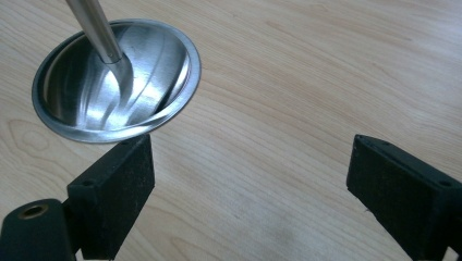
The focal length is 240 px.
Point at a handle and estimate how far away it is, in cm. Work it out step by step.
Position in the image: (94, 16)
Opposite edges: (85, 34), (107, 21)
Apparent span = √((107 - 85)² + (34 - 21)²) = 26 px
True span ≈ 1.8 cm
Distance = focal length × true span / apparent span = 240 × 1.8 / 26 = 16.6 cm
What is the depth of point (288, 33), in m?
0.249
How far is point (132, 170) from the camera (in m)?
0.079
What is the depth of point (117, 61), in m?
0.200
